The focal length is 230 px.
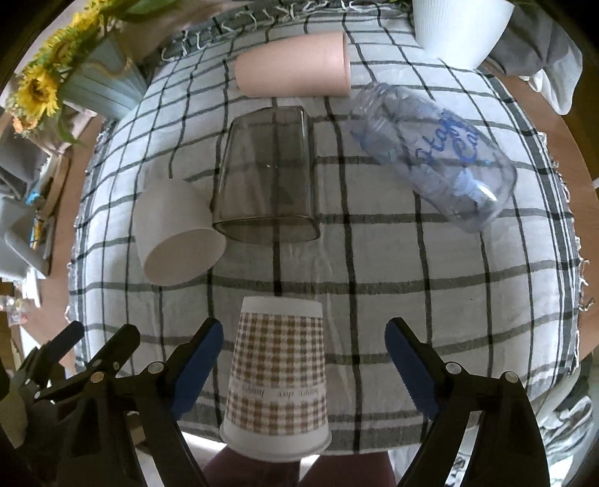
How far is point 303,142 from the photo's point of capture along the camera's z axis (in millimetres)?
138

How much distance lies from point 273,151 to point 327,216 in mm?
67

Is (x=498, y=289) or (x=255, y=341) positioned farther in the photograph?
(x=498, y=289)

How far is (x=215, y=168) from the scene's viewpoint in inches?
7.99

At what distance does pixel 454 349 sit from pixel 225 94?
0.360m

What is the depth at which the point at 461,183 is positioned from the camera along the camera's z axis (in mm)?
109

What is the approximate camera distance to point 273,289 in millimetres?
175

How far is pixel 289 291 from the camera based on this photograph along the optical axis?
173 millimetres

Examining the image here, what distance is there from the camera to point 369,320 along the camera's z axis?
0.524 ft

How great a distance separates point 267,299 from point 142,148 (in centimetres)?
28.8

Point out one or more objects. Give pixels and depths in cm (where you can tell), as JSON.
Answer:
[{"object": "smoky glass", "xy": [268, 175]}, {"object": "pink cup", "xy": [295, 65], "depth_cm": 15.2}, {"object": "checked cloth", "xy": [374, 262], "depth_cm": 16.6}, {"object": "white ribbed pot", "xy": [460, 26]}, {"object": "clear plastic bottle", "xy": [434, 149]}, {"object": "brown-checked paper cup", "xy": [278, 378], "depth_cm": 10.8}]

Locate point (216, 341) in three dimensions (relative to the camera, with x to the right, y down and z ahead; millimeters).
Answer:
(-41, 40, 99)

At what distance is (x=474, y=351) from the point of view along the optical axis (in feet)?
0.457

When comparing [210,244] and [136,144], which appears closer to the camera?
[210,244]

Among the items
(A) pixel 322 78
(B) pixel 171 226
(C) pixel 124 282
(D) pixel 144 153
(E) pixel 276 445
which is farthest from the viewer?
(D) pixel 144 153

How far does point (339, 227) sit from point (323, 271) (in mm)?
36

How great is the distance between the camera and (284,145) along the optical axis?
0.446 feet

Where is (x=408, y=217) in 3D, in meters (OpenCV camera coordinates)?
(0.083, -0.031, 0.167)
